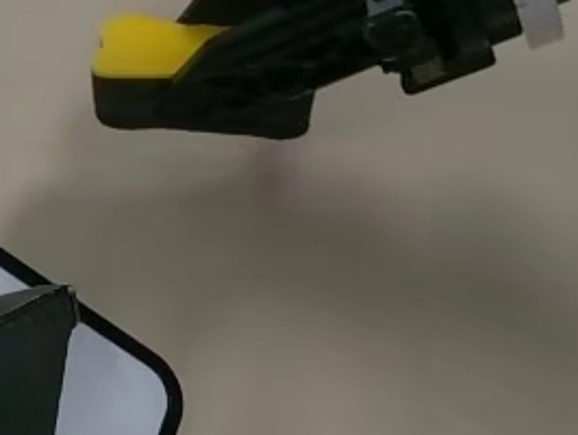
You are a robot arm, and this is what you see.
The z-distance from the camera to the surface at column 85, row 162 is 321 mm.
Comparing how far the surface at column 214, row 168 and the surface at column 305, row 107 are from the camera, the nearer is the surface at column 305, row 107.
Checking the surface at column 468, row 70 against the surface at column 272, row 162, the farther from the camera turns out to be the surface at column 272, row 162.
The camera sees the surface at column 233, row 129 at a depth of 259 mm.
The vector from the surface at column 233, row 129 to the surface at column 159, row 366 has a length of 73 mm.
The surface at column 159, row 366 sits 241 mm from the camera.
